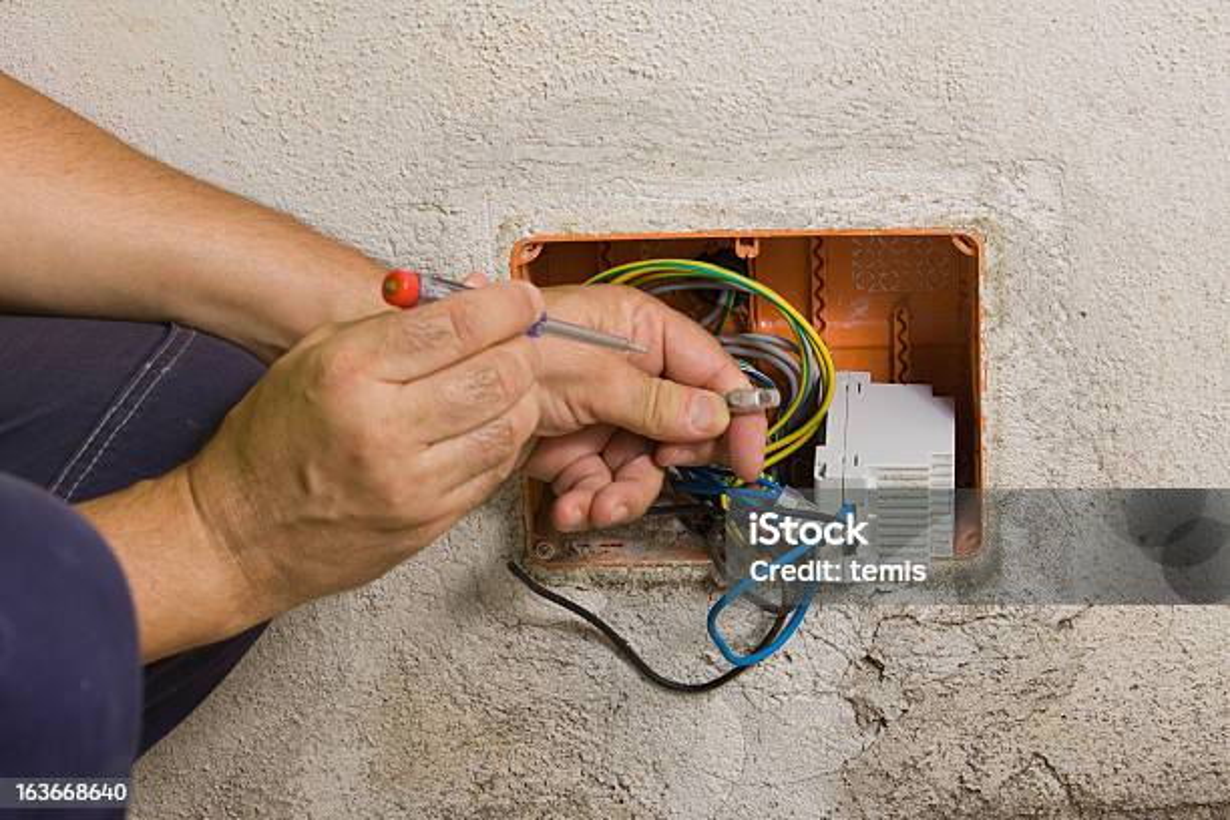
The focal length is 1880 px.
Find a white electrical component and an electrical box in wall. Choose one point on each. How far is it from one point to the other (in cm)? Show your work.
White electrical component: at (891, 467), depth ≈ 92.9 cm
Electrical box in wall: at (861, 330), depth ≈ 97.9 cm
Offset in the image plane ≈ 7.0 cm
Depth offset = 97.9 - 92.9 = 5.0 cm
Distance = √(offset in the image plane² + depth offset²) = √(7.0² + 5.0²) = 8.6 cm
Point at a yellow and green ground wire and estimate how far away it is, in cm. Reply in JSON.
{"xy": [796, 322], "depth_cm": 91.5}
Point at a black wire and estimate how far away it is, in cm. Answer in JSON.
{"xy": [628, 646], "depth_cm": 97.1}
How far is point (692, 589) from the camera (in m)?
0.967
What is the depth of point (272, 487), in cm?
76.1
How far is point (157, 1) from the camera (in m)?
0.938
